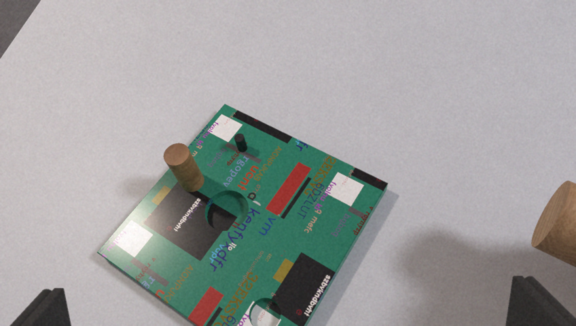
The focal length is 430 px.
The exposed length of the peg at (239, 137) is 10 mm.
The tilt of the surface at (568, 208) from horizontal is 14°.
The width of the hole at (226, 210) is 22 mm.
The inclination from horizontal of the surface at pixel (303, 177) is 0°.
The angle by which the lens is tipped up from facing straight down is 31°.
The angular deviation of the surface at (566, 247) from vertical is 20°.
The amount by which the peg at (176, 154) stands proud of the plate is 27 mm.
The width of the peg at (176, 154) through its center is 12 mm.
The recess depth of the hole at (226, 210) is 5 mm.
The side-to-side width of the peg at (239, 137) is 5 mm.
